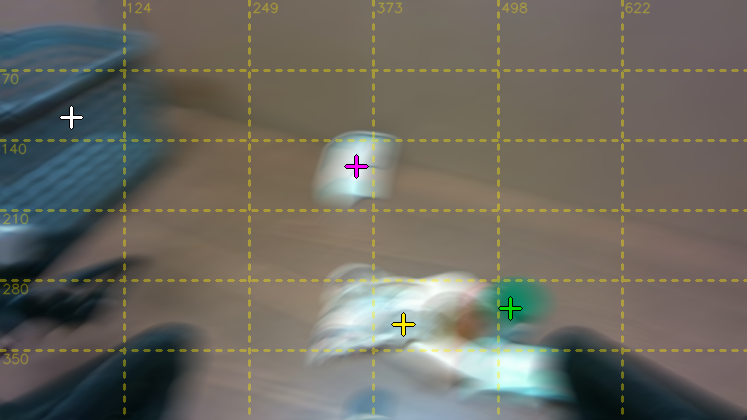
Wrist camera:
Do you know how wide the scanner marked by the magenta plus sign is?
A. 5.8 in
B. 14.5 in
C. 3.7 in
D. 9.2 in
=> C
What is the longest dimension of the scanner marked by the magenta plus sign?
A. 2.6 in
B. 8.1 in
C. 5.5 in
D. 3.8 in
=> C
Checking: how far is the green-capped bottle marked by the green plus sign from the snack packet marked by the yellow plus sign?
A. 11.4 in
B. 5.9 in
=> B
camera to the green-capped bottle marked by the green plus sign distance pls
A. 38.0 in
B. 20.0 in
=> B
